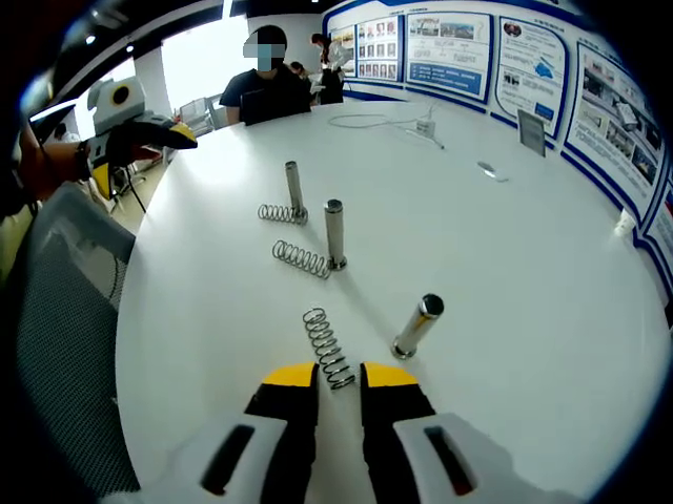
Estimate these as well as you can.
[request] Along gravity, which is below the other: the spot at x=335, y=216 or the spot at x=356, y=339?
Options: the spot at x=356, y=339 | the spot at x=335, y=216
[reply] the spot at x=356, y=339
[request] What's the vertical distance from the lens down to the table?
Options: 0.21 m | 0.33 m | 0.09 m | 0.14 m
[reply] 0.14 m
